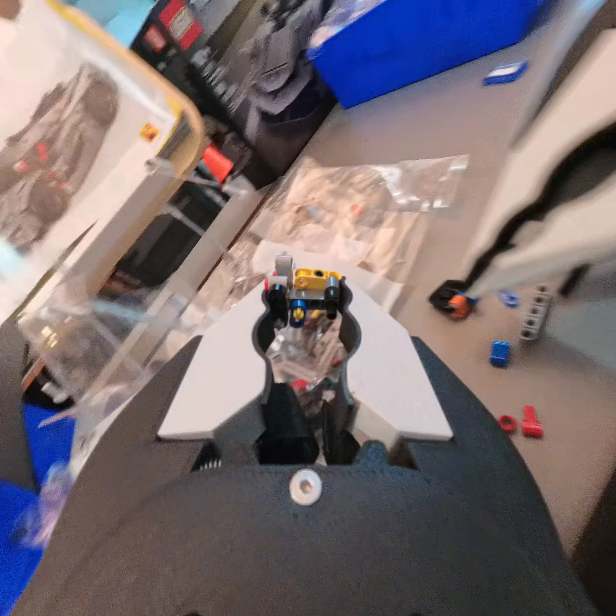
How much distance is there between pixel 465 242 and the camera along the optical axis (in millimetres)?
215

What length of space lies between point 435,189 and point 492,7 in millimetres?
220

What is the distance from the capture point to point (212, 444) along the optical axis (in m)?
0.062

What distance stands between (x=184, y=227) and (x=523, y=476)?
1415 millimetres

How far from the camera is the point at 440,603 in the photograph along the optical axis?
0.037 metres

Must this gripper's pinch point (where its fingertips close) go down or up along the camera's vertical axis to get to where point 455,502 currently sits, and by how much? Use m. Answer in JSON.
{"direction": "down", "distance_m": 0.051}

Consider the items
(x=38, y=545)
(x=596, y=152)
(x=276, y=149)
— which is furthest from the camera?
(x=276, y=149)

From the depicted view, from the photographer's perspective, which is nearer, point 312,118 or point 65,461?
point 65,461

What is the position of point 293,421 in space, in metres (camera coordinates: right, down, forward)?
(-0.005, 0.038, 0.087)

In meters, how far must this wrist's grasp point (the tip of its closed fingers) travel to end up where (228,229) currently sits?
0.442

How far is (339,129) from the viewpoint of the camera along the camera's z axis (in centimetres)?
45.4

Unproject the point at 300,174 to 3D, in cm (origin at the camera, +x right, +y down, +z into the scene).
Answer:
(-0.9, -17.3, 33.5)

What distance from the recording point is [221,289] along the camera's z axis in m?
0.382

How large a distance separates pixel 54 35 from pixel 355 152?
0.348 m

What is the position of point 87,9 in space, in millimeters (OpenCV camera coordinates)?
(-3857, -5226, 4519)

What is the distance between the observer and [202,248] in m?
0.578

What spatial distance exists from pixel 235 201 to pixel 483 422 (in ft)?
2.073

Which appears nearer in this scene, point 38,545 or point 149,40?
point 38,545

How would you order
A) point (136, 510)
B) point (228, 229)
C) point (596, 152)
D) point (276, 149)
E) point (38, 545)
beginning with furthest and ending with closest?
point (228, 229) → point (276, 149) → point (38, 545) → point (596, 152) → point (136, 510)

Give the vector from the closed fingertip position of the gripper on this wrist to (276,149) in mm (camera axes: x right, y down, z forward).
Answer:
(-58, -279, 328)

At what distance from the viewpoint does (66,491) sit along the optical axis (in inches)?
12.50

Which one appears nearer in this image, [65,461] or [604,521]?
[604,521]

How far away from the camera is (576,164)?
0.107 meters

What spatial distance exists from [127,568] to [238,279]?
0.924ft

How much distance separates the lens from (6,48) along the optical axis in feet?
0.861

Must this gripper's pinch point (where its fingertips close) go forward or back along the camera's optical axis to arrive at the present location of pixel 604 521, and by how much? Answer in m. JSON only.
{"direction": "back", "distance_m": 0.045}

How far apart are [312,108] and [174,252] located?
1023mm
